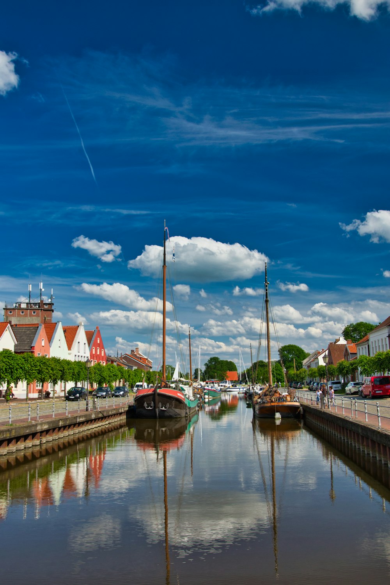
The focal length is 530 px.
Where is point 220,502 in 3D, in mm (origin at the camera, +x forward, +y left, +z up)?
(14047, -693, -5599)

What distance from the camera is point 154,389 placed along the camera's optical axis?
4200cm

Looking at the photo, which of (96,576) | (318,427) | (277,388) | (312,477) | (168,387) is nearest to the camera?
(96,576)

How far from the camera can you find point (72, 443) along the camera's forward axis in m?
28.1

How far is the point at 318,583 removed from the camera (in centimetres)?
831

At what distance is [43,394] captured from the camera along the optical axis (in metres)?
61.7

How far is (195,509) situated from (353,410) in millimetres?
16258

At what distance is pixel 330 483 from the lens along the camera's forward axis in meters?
16.9

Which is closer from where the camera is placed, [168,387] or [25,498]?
[25,498]

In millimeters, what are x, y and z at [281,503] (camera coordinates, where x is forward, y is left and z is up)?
(13984, -2297, -5595)

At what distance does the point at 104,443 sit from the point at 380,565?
21.8m

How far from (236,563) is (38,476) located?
11.0 m

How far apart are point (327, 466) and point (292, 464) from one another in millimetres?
1360

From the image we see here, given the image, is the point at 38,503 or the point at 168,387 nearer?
the point at 38,503

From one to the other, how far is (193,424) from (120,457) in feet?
66.3

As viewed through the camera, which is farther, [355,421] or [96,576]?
[355,421]

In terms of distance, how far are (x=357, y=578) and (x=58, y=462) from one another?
51.3ft

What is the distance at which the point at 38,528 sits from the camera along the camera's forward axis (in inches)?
458

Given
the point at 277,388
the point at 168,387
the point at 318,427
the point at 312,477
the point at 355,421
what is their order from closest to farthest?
the point at 312,477 → the point at 355,421 → the point at 318,427 → the point at 168,387 → the point at 277,388

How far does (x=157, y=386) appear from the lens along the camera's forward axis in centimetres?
4241

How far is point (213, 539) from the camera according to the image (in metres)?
10.7

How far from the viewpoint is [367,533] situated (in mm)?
11109

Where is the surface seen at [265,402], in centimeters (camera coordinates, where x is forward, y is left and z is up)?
(4466, -594, -935)
